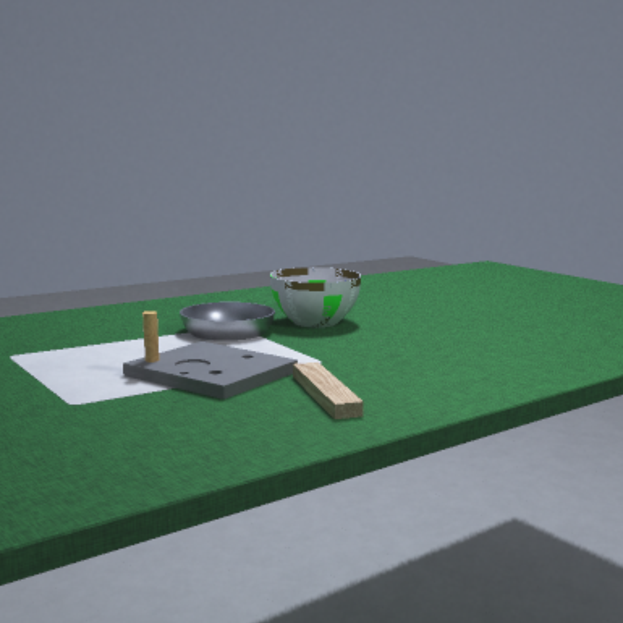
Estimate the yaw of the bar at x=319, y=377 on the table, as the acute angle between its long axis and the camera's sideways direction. 74 deg
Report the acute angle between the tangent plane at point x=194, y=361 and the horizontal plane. 1 deg
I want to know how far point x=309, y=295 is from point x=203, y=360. 26.9 centimeters
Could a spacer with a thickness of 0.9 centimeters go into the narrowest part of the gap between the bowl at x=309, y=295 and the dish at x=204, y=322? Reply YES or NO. YES
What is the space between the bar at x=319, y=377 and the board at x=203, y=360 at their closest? 0.9 centimeters
